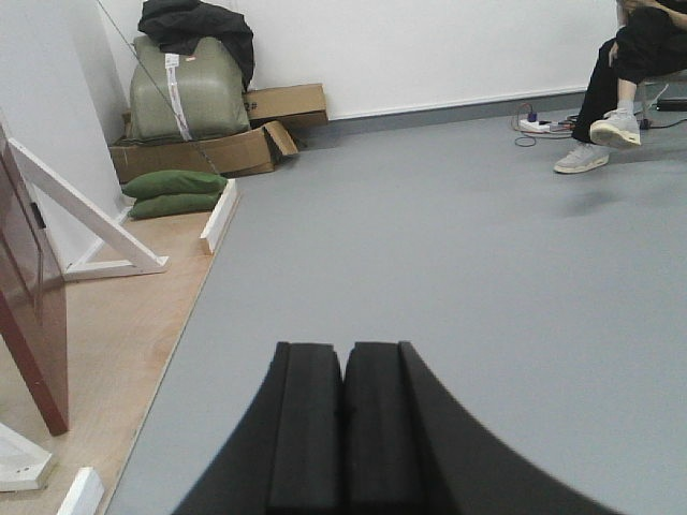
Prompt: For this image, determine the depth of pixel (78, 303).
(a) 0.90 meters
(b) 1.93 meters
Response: (b)

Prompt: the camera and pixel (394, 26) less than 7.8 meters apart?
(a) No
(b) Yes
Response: (b)

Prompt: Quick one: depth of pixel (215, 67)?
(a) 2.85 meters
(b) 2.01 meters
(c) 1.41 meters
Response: (a)

